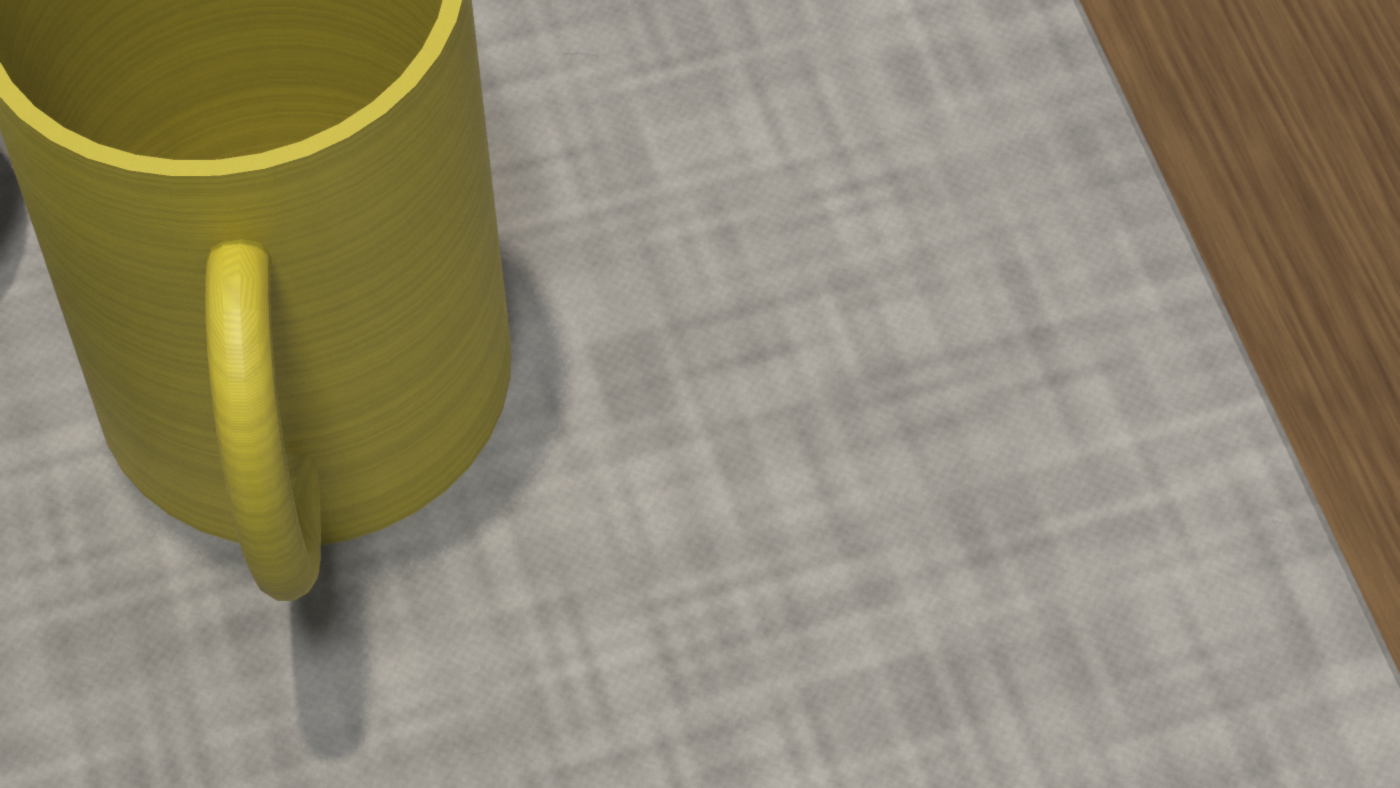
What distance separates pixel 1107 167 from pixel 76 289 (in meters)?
0.21

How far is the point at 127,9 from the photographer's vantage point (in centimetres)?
52.3

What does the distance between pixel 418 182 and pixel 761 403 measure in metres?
0.11

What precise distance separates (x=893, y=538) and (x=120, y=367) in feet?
0.47

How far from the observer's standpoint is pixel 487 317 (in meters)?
0.54

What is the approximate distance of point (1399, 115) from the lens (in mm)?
1489

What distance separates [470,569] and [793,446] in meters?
0.07

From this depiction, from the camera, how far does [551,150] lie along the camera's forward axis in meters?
0.60

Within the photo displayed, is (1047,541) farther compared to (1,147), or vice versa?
(1,147)

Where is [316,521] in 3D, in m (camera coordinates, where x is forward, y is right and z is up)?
(0.518, -0.066, -0.022)

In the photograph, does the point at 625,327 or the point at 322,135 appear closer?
the point at 322,135

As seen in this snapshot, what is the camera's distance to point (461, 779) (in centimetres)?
52.4

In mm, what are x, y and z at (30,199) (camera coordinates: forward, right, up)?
(485, -108, 31)

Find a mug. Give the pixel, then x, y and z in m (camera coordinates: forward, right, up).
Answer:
(262, 240), at (0.467, -0.068, 0.024)

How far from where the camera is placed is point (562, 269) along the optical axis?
58.1cm

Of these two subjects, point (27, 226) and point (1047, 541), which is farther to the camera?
point (27, 226)

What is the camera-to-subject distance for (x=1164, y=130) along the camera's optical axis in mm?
1485

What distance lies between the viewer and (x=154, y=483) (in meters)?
0.55
